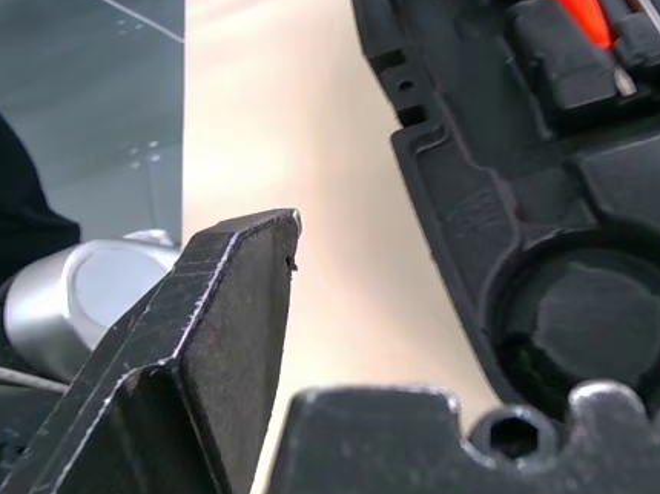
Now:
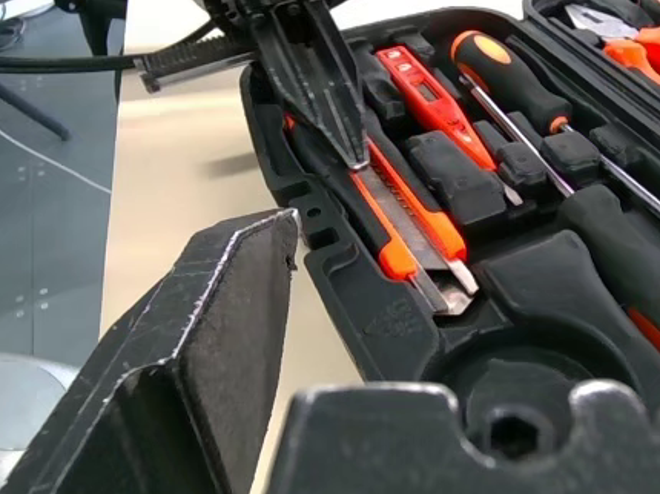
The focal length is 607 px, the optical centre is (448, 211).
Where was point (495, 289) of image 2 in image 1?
[586, 188]
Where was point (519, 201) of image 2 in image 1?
[631, 87]
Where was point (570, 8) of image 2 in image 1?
out of view
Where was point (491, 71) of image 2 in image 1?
out of view
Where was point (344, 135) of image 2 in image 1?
out of view
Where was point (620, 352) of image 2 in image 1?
out of view
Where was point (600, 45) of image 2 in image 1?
out of view
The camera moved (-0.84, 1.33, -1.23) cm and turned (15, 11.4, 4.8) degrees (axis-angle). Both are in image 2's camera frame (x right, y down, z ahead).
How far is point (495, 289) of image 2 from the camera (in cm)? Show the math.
Same point in image 1: (586, 188)
Lens distortion: small
Corrected for the turn = (586, 188) rotated by (-15, -11.4, -4.8) degrees = (468, 342)
Disparity in y = 342 - 289 = 53 px
Pixels from centre = 342 - 211 = 131 px
Depth = (focal length · move down - pixels from centre · move ahead) / disparity = (607 · 1.33 - 131 · (-1.23)) / 53 = (807.31 - (-161.13)) / 53 = 968.44 / 53 = 18.3 cm
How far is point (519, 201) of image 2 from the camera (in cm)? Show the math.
Same point in image 1: (631, 87)
Lens distortion: small
Corrected for the turn = (631, 87) rotated by (-15, -11.4, -4.8) degrees = (499, 240)
Disparity in y = 240 - 201 = 39 px
Pixels from centre = 240 - 211 = 29 px
Depth = (focal length · move down - pixels from centre · move ahead) / disparity = (607 · 1.33 - 29 · (-1.23)) / 39 = (807.31 - (-35.67)) / 39 = 842.98 / 39 = 21.6 cm
